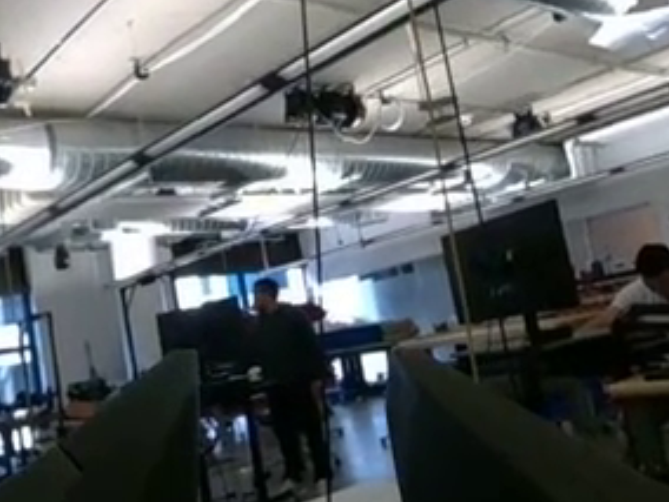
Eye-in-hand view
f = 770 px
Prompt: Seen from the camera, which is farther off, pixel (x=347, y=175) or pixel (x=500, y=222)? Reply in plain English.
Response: I think pixel (x=347, y=175).

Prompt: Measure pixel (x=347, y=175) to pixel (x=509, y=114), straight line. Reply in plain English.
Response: Best guess: 4.7 ft.

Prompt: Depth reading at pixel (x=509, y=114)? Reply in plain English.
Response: Its depth is about 20.6 ft.

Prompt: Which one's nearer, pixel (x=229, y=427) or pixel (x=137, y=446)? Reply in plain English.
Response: pixel (x=137, y=446)

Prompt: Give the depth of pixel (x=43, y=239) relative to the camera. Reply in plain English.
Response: Maybe 18.1 ft.

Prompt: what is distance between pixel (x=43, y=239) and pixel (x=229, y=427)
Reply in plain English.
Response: approx 6.6 ft

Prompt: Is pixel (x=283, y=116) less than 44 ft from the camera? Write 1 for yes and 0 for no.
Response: 1

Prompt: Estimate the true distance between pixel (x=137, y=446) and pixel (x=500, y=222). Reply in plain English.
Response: Around 10.1 ft.

